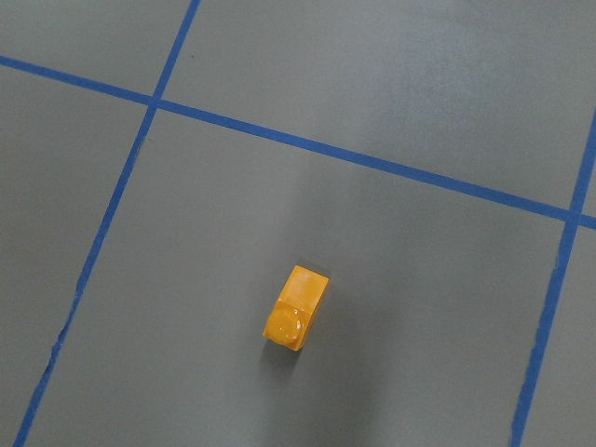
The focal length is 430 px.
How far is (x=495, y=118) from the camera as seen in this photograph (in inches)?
15.01

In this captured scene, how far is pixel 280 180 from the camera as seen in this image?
1.310 ft

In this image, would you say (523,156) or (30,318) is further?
(30,318)

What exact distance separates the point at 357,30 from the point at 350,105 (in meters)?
0.077

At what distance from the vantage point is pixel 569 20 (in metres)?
0.387

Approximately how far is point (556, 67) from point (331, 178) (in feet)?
0.727

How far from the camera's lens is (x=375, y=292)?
0.371 meters

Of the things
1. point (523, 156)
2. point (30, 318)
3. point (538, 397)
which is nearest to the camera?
point (538, 397)

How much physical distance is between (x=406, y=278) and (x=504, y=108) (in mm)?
175

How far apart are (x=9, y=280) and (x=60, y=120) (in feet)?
0.551

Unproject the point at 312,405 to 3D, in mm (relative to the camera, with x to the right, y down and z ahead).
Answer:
(11, 154, 362)

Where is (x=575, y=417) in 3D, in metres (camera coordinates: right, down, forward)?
(0.216, 0.153, 0.334)

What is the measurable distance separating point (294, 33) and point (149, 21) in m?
0.155

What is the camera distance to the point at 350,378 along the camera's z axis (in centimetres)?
36.2

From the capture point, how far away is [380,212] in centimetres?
38.1

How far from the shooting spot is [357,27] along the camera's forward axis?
0.414 meters

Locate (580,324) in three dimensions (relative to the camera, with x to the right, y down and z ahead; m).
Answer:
(0.226, 0.082, 0.345)

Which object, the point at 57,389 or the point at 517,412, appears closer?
the point at 517,412

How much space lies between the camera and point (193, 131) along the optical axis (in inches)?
16.51

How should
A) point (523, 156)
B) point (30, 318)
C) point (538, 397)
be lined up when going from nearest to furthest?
point (538, 397)
point (523, 156)
point (30, 318)

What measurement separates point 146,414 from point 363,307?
8.41 inches

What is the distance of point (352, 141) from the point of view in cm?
39.6

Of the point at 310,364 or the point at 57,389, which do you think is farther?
the point at 57,389
